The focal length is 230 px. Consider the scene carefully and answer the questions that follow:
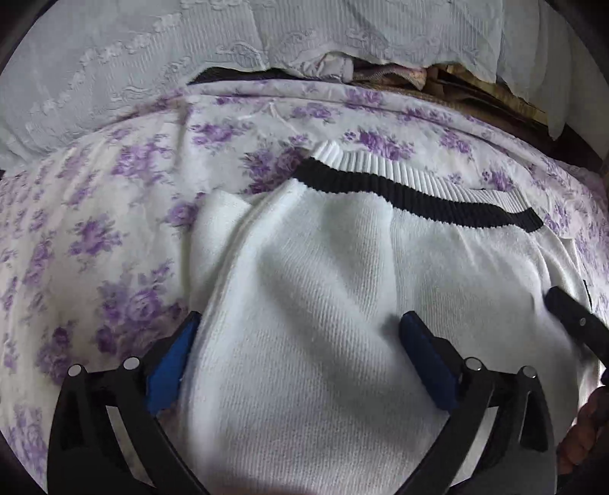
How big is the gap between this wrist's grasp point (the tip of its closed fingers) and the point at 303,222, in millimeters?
52

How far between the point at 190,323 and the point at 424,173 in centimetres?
20.2

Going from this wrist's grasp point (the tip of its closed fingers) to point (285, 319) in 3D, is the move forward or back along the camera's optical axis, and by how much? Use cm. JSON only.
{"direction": "back", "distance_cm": 3.1}

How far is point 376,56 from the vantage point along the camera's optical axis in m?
0.284

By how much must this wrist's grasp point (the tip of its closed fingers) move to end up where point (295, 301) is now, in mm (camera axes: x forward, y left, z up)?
(-26, 3, 11)

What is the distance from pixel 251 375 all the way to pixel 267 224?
8.1 centimetres

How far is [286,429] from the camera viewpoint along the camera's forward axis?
69 mm

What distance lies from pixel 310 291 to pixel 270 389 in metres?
0.048

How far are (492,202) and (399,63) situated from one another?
1.011 feet

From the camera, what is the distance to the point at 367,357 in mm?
87

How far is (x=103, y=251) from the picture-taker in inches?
5.19

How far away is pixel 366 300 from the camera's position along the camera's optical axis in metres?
0.106

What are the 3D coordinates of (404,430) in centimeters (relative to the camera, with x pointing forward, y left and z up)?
(6.5, -4.1, -7.2)

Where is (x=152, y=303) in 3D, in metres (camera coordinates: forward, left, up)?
(0.118, 0.091, -0.032)

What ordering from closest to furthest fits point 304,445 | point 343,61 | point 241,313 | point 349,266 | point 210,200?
point 304,445, point 241,313, point 349,266, point 210,200, point 343,61

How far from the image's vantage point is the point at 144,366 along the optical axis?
0.207 ft

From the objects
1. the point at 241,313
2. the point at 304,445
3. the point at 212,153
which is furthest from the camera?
the point at 212,153

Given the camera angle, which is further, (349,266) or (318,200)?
(318,200)

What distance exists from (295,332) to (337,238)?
2.33 inches

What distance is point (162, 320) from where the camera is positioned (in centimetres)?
11.4

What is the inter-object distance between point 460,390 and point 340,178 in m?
0.146

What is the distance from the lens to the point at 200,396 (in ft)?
0.233

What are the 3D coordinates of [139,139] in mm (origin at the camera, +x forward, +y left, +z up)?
(201, 188, 127)

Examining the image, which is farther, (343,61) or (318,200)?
(343,61)

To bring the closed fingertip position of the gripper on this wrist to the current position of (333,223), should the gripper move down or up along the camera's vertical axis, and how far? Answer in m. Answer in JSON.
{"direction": "up", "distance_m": 0.051}

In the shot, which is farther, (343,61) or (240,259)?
(343,61)

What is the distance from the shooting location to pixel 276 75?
32.9 centimetres
